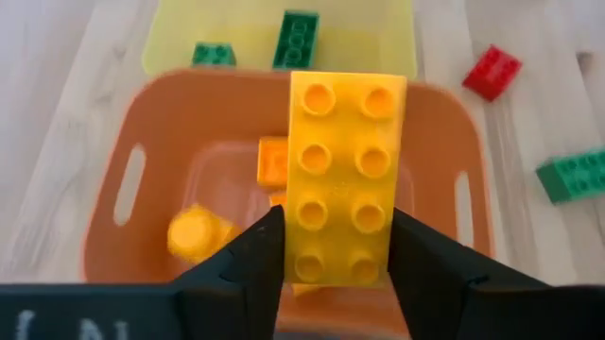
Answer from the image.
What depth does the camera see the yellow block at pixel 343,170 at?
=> 9.0 cm
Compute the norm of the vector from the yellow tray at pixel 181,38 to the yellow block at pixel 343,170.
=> 26.8 cm
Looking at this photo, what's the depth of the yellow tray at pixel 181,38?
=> 28.8 cm
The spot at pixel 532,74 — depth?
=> 27.1 cm
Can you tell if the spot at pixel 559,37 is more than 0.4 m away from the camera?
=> no
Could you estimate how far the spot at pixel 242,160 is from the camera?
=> 24.3 cm
